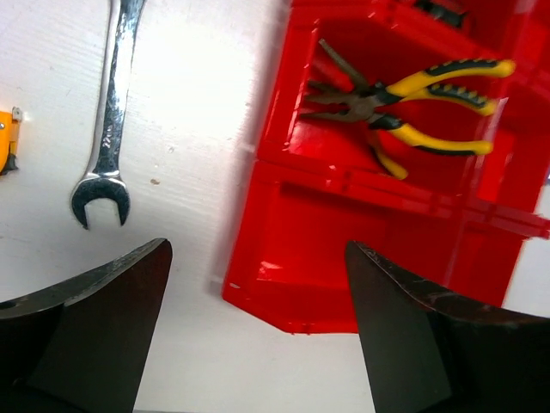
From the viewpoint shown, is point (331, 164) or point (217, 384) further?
point (217, 384)

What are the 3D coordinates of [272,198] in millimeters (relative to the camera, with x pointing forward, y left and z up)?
(262, -3, 9)

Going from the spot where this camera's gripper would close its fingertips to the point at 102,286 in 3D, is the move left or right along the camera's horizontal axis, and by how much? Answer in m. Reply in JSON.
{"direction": "left", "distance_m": 0.040}

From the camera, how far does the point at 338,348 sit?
0.37 meters

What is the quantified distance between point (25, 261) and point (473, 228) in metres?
0.45

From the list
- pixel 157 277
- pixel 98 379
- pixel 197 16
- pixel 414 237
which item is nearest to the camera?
pixel 98 379

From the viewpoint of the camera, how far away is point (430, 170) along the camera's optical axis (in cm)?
31.7

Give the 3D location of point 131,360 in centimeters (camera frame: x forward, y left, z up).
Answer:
(11.1, 4.5, -5.0)

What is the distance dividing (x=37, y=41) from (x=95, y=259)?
0.534 feet

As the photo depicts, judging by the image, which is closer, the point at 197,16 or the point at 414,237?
the point at 197,16

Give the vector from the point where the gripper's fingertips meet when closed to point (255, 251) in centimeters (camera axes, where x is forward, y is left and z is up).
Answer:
(12.0, 0.5, -1.7)

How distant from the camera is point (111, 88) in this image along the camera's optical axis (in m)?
0.25

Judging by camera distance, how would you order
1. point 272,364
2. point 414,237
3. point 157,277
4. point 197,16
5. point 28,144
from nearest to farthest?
point 157,277 < point 28,144 < point 197,16 < point 414,237 < point 272,364

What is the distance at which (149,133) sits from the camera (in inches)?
10.53

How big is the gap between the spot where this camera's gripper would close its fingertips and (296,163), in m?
0.12

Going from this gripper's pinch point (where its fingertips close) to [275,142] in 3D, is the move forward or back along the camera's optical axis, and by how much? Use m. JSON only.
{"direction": "forward", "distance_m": 0.112}

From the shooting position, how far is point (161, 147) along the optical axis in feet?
0.89

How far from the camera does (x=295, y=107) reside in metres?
0.26

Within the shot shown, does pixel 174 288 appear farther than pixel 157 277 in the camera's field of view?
Yes

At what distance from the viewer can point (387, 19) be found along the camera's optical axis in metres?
0.23

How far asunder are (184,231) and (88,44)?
0.16 meters

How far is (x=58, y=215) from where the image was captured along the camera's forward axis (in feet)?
0.84

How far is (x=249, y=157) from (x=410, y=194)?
5.42 inches

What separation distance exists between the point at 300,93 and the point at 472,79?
0.15 metres

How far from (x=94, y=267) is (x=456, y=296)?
266mm

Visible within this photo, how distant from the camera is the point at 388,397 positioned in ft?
0.32

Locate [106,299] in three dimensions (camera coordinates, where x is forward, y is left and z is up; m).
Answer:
(0.094, 0.045, -0.025)
